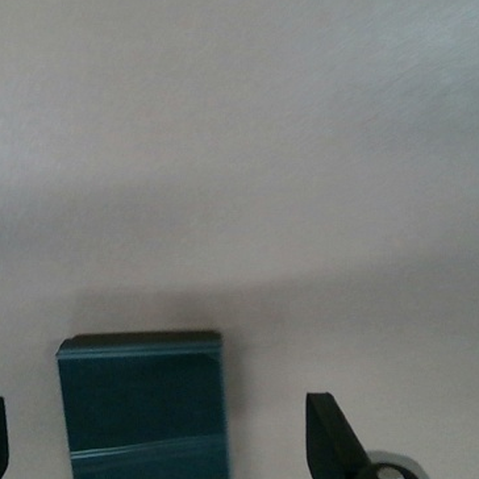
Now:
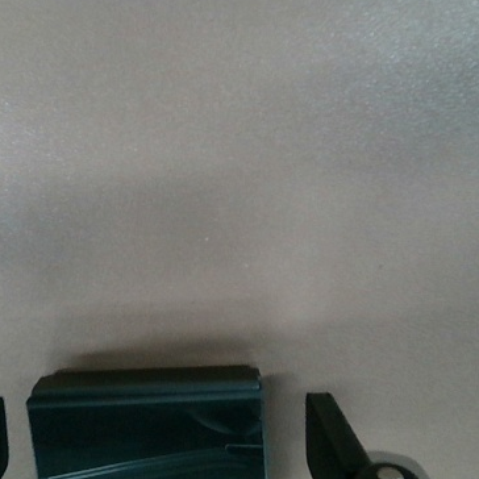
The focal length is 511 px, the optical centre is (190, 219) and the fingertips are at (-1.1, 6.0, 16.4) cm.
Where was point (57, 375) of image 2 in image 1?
[78, 338]
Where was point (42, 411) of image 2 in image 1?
[70, 361]
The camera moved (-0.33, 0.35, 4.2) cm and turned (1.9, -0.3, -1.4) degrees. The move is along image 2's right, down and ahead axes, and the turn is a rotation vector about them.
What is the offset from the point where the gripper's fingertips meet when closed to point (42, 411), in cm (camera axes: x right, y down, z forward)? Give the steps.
Match in image 1: (70, 361)
Lens distortion: small
With the camera's turn undone = (70, 361) rotated by (-1.9, 0.3, 1.4) degrees = (68, 376)
Shift in y = 376 - 411 = -35 px
Pixels from centre = 376 - 219 = 157 px
Depth = (focal length · move down - pixels from centre · move ahead) / shift = (511 · 0.35 - 157 · 4.2) / (-35) = (178.85 - 659.4) / (-35) = -480.55 / (-35) = 13.7 cm
Right of the camera = (x - centre x) · depth / focal length = (42 - 190) · 13.7 / 511 = -4.0 cm
Down from the camera = (y - centre y) · depth / focal length = (411 - 219) · 13.7 / 511 = 5.1 cm
From the fingertips = (right, down, depth) - fingertips = (-4.0, 5.1, 13.7) - (-1.1, 6.0, 16.4) = (-2.9, -0.9, -2.7) cm
Would the fingertips close on that exact spot? maybe
